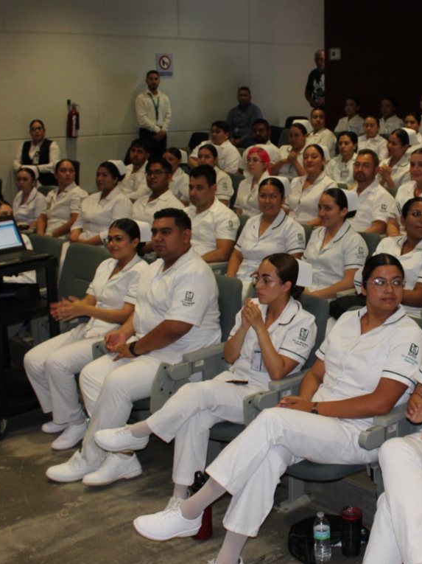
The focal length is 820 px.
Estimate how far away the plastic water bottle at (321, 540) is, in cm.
330.9
